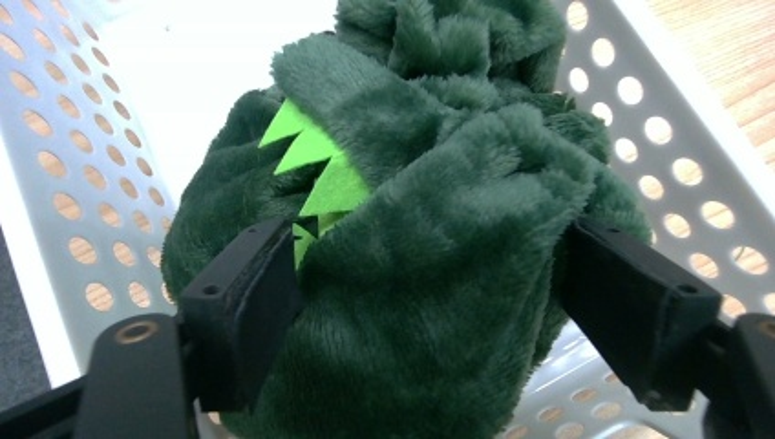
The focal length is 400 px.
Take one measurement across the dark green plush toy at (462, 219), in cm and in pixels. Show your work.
Physical size ≈ 13.3 cm
Endpoints: (176, 219), (644, 219)
Size in the image = 644 - 176 = 468 px
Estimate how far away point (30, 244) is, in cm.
9.5
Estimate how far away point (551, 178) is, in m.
0.09
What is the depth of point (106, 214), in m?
0.13
